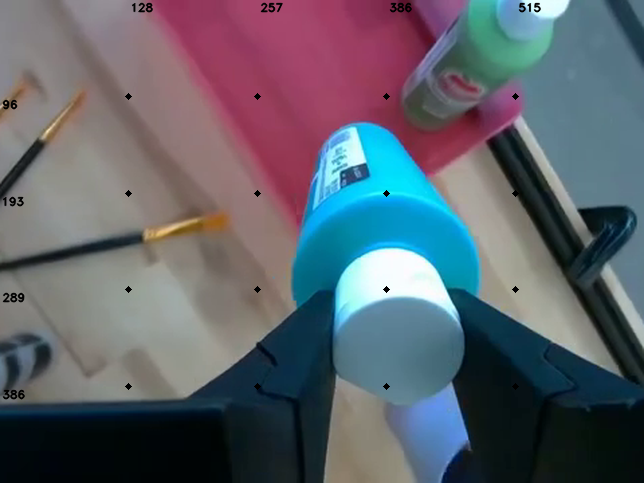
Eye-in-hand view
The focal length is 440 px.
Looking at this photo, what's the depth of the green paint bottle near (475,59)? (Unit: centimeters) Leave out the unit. 23.3
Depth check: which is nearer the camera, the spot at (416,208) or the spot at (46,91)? spot at (416,208)
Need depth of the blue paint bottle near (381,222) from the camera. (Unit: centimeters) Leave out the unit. 10.4
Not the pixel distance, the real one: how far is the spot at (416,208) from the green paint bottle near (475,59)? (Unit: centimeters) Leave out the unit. 17.1
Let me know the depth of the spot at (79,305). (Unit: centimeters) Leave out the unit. 32.6
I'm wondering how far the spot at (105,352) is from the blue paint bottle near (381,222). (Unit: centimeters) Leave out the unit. 29.3
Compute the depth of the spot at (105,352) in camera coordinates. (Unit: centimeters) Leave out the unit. 32.8
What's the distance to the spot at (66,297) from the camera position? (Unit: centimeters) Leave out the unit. 32.6
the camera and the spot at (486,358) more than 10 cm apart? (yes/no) No
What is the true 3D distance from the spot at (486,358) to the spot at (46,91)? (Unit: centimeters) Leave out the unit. 36.0
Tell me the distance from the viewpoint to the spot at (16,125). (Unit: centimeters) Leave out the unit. 32.4
